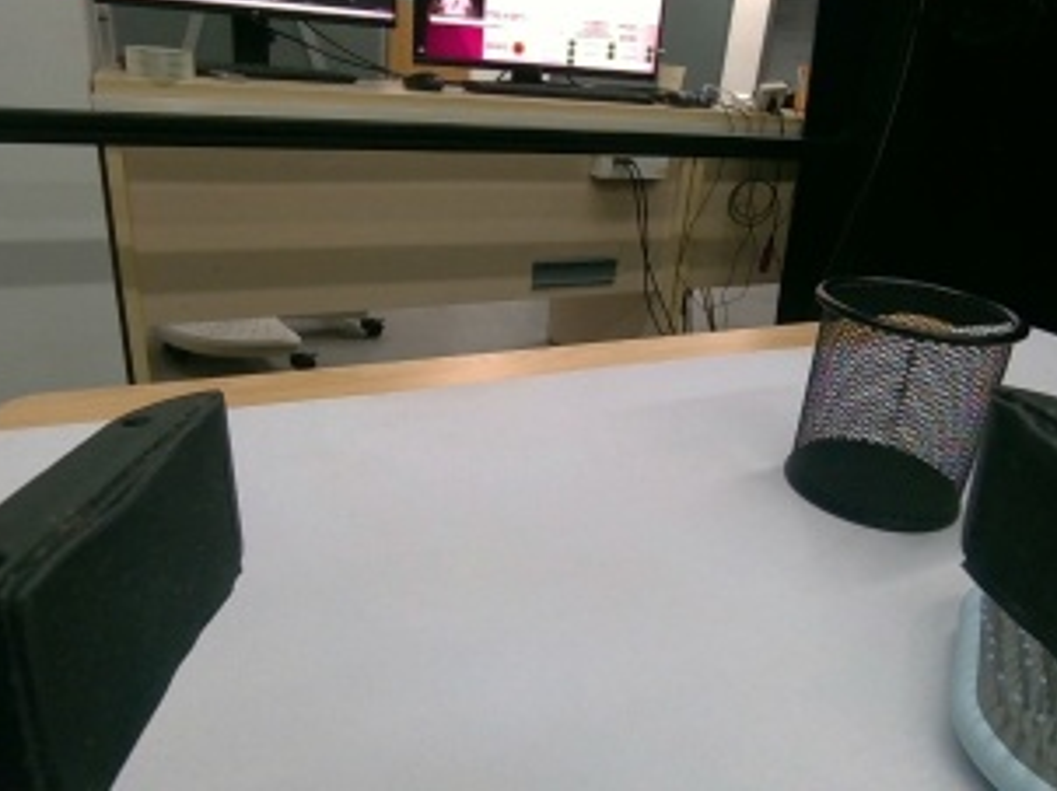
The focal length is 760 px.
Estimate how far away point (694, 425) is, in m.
0.443
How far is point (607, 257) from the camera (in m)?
1.718
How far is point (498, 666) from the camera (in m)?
0.254
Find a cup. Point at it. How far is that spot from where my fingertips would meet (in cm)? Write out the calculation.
Where the fingertips would meet: pixel (584, 421), depth: about 11.4 cm
Cup: pixel (918, 341), depth: about 31.4 cm
Forward = object depth - fingertip depth = 31.4 - 11.4 = 20.0 cm
Right of the fingertips: about 15.6 cm
Down from the fingertips: about -2.0 cm
Straight-line distance = sqrt(forward^2 + right^2 + down^2) = sqrt(20.0^2 + 15.6^2 + (-2.0)^2) = 25.4 cm
